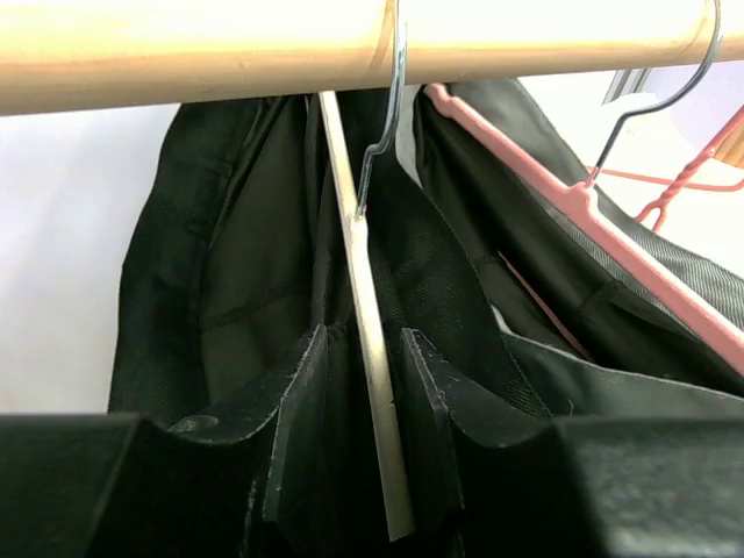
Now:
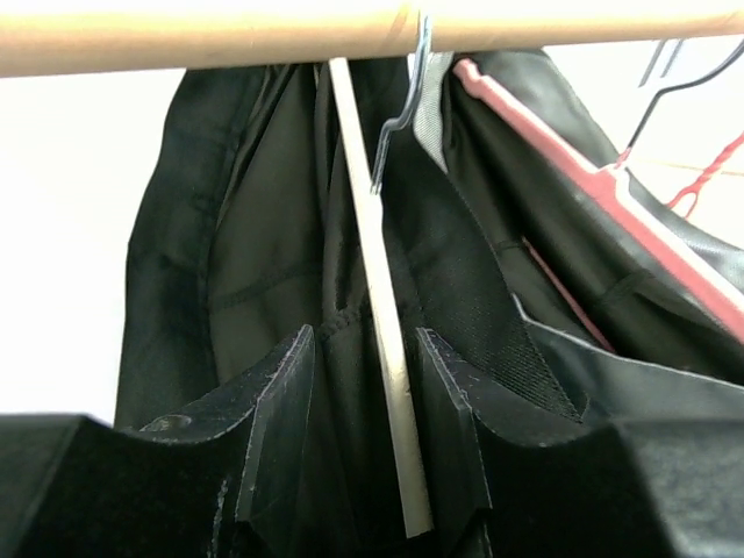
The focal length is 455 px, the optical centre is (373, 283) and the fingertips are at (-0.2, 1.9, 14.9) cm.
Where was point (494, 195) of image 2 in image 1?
[470, 212]
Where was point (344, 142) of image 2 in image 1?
[333, 169]
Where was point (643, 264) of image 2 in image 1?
[615, 275]
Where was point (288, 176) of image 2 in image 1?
[278, 201]
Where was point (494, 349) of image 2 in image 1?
[475, 358]
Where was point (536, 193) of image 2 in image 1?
[511, 210]
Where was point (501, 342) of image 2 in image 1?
[481, 352]
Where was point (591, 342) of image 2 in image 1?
[571, 352]
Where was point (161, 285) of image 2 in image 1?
[153, 306]
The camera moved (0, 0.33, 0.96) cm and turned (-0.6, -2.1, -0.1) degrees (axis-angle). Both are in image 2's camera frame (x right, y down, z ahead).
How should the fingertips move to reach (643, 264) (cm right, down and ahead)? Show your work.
In image 1: (615, 275)
Lens distortion: small, but there's too little parallax to triangulate reliably
Depth ≈ 19.0 cm
Right of the camera = (x − centre x) × depth ÷ focal length = (643 − 373) × 19.0 ÷ 455 = 11.3 cm
Down from the camera = (y − centre y) × depth ÷ focal length = (264 − 283) × 19.0 ÷ 455 = -0.8 cm
From the fingertips = (right, down, depth) − fingertips = (11.3, -0.8, 19.0) − (-0.2, 1.9, 14.9) = (11.5, -2.7, 4.1) cm
Between the fingers? no
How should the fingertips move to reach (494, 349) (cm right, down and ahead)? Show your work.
In image 1: (475, 358)
Lens distortion: small
With the camera's turn undone = (475, 358) rotated by (0.6, 2.1, 0.1) degrees = (492, 354)
Shift in y = 354 − 349 = 5 px, too small to triangulate
Depth ≈ 13.8 cm
Right of the camera = (x − centre x) × depth ÷ focal length = (494 − 373) × 13.8 ÷ 455 = 3.7 cm
Down from the camera = (y − centre y) × depth ÷ focal length = (349 − 283) × 13.8 ÷ 455 = 2.0 cm
From the fingertips = (right, down, depth) − fingertips = (3.7, 2.0, 13.8) − (-0.2, 1.9, 14.9) = (3.9, 0.1, -1.1) cm
Between the fingers? maybe
